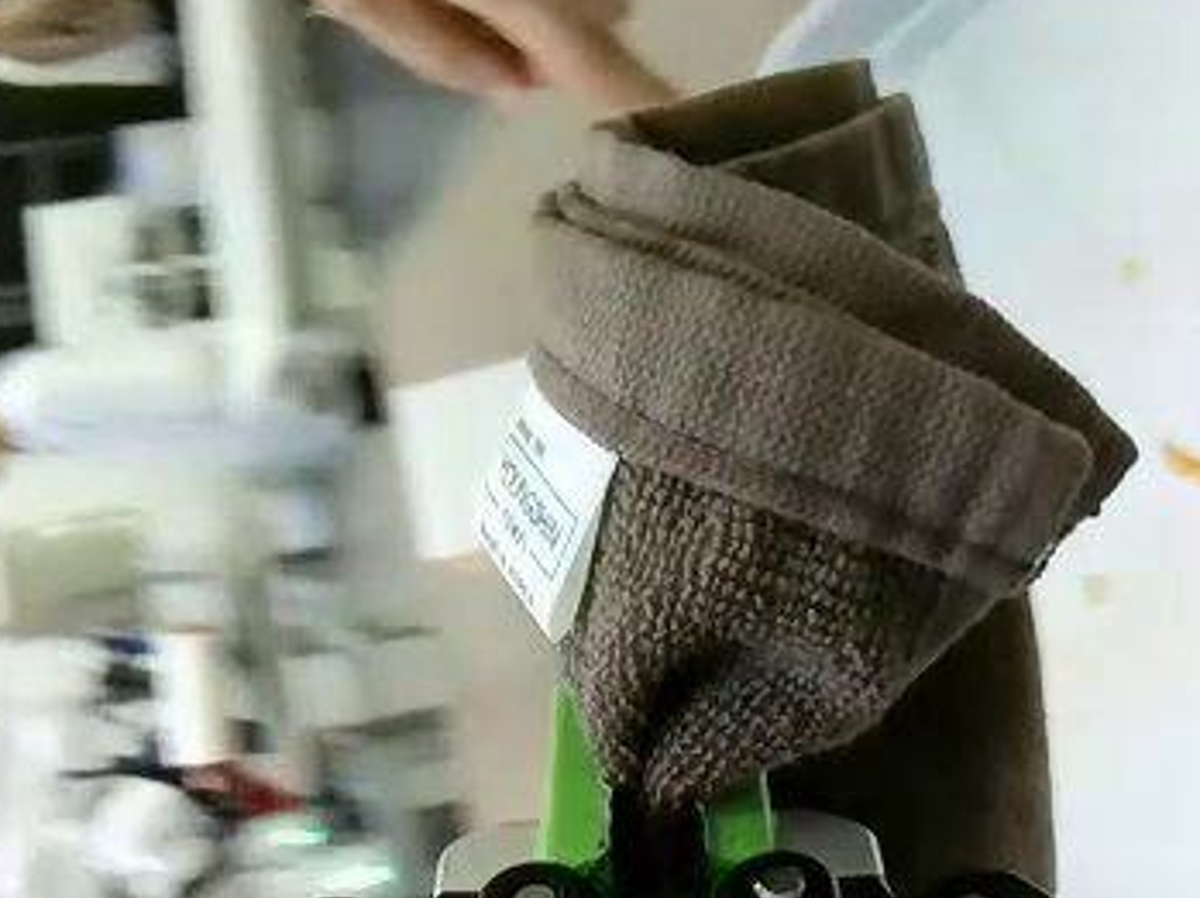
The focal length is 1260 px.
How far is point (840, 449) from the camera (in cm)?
10.9
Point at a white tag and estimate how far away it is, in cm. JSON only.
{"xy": [544, 490], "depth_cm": 12.2}
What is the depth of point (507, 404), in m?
0.733
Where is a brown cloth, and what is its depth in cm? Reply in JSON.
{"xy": [857, 469], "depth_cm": 11.0}
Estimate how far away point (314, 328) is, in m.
1.934
